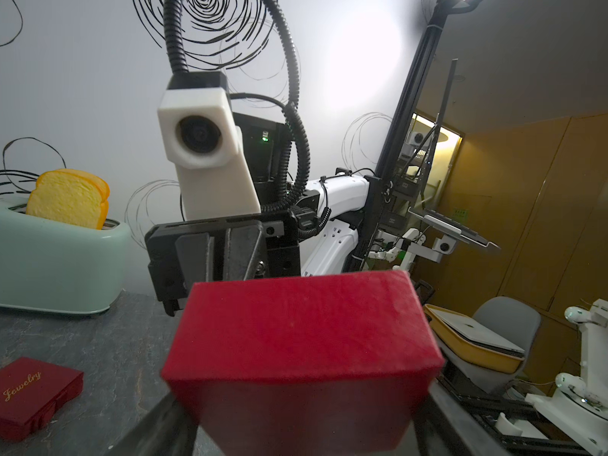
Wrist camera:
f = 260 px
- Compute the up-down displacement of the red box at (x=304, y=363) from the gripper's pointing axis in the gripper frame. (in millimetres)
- up: 30 millimeters
